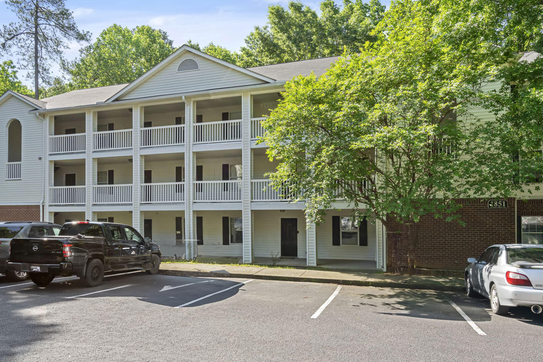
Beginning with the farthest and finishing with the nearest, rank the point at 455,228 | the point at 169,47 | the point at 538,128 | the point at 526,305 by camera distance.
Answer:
the point at 169,47 > the point at 455,228 > the point at 538,128 > the point at 526,305

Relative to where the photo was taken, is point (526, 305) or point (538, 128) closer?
point (526, 305)

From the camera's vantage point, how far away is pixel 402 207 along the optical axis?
34.9ft

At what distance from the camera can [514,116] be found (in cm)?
1052

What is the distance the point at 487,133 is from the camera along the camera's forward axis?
34.0 ft

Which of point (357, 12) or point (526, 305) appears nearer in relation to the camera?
point (526, 305)

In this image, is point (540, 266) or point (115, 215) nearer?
point (540, 266)

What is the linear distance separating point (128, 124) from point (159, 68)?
470cm

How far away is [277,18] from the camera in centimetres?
3470

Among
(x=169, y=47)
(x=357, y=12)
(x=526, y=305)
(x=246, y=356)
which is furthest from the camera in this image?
(x=169, y=47)

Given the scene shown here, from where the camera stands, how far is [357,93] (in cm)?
1138

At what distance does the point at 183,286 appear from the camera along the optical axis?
35.2 feet

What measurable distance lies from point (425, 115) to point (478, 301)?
4.83m

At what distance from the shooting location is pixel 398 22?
496 inches

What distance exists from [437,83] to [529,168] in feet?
10.5

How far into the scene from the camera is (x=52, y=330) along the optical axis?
6.17m

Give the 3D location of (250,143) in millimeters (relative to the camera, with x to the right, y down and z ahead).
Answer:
(-956, -1669, 17122)

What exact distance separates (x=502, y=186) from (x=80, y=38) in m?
34.7

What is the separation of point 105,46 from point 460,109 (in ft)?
145

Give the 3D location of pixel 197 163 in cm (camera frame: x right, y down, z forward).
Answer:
(-391, -89, 2009)

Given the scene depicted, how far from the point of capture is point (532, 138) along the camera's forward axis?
969 centimetres

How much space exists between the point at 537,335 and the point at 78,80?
46.9m

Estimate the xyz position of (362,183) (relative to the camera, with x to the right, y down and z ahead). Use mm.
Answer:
(2949, 81, 12682)
